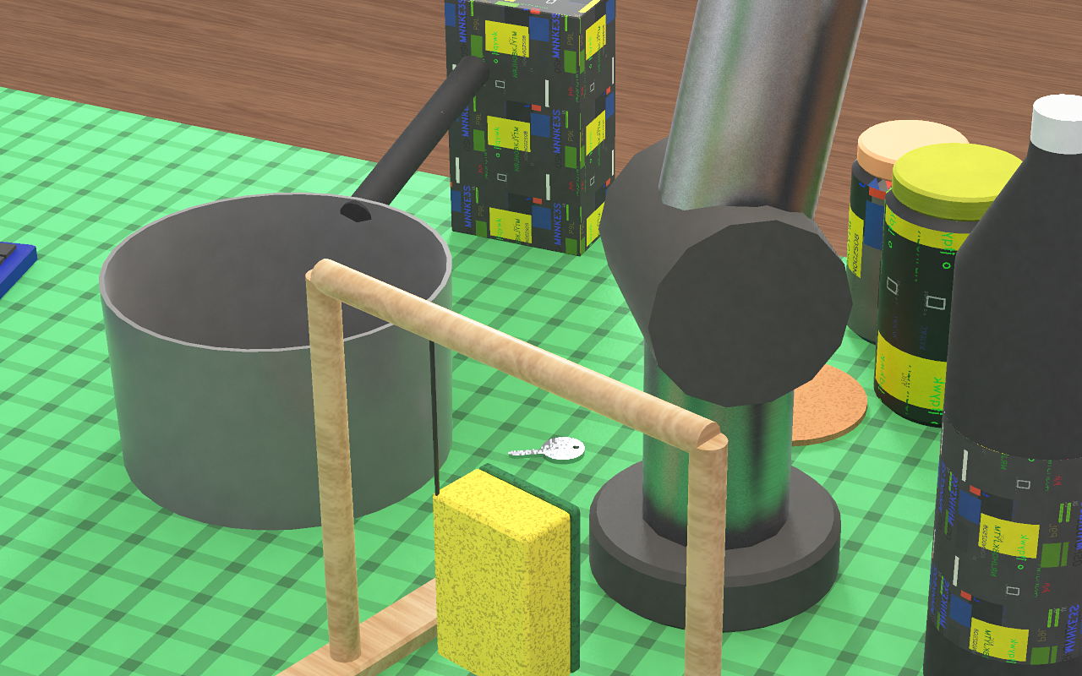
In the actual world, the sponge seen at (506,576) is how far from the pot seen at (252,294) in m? 0.44 metres
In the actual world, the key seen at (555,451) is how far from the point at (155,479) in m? 0.23 metres
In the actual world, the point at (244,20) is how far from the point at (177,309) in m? 2.51 metres
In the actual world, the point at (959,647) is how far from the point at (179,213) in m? 0.54 metres
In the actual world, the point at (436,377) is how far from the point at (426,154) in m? 0.20 metres
